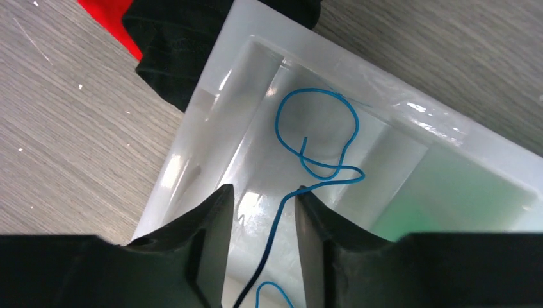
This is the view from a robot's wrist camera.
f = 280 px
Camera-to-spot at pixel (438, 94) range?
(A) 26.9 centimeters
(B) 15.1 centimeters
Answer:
(B)
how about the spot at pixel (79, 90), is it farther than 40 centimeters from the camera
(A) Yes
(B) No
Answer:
(B)
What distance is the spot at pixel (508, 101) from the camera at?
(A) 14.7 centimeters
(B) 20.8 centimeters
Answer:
(A)
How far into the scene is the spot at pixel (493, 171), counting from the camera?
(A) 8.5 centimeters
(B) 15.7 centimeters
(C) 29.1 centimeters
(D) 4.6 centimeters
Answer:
(A)
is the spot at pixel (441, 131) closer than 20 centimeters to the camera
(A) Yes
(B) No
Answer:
(A)
